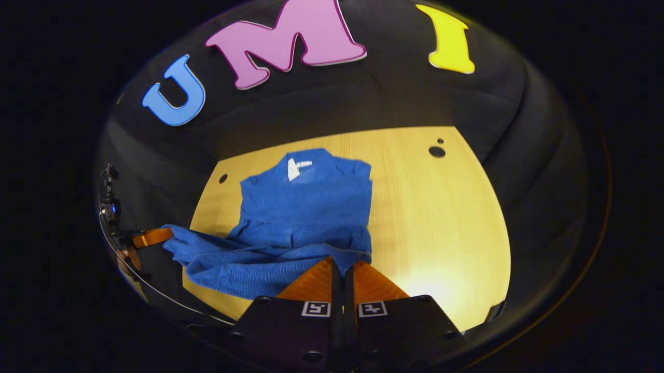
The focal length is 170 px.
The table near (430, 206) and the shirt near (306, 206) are 31.4cm apart.
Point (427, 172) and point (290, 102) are 45.2cm apart.
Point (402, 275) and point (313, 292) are 28.3cm apart.
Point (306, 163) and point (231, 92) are 36.3cm apart.
